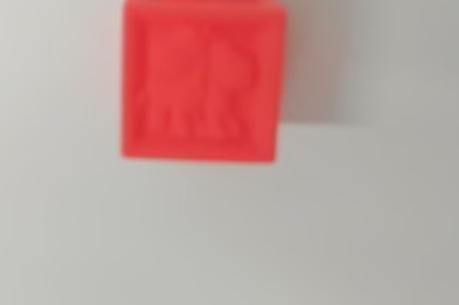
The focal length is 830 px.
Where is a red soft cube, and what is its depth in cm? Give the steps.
Position in the image: (203, 46)
Opposite edges: (125, 69), (282, 76)
Size in the image = sqrt((282 - 125)**2 + (76 - 69)**2) = 157 px
Physical size ~ 5.2 cm
Distance = focal length * physical size / size in the image = 830 * 5.2 / 157 = 27.5 cm
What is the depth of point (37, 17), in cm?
32.3
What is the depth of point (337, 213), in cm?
34.6
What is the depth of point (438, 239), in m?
0.350
